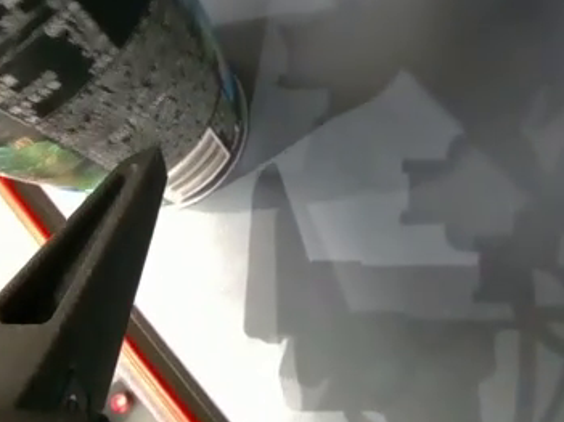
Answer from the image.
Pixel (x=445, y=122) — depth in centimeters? About 19.9cm
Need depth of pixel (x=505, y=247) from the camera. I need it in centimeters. About 19.0cm
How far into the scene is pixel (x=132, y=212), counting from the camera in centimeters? About 10.5cm
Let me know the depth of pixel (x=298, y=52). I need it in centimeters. About 20.7cm
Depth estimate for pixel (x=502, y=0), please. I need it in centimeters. About 20.6cm
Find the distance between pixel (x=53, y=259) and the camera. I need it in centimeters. About 9.0cm
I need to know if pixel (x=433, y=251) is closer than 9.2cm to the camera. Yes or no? No
